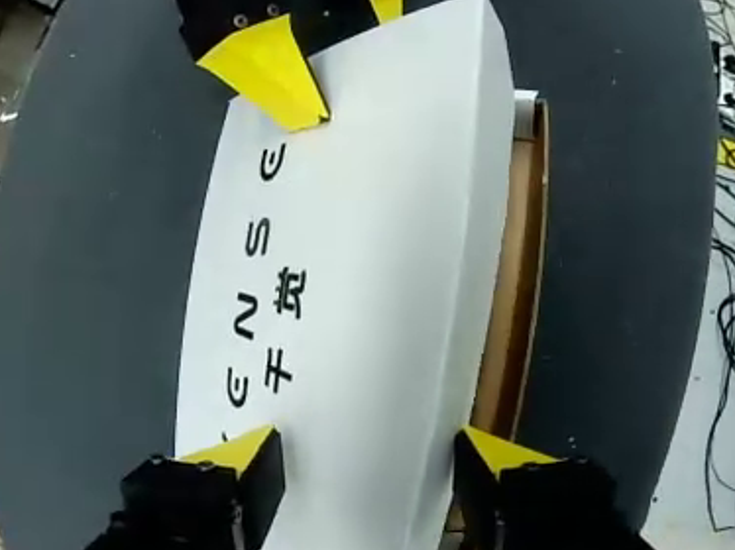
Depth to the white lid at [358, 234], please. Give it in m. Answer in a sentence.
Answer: In this image, the depth of the white lid at [358, 234] is roughly 0.109 m.
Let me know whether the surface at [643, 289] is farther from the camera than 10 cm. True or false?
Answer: True
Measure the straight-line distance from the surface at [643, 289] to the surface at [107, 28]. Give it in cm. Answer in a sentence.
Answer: Taking depth into account, the surface at [643, 289] and the surface at [107, 28] are 48.8 cm apart.
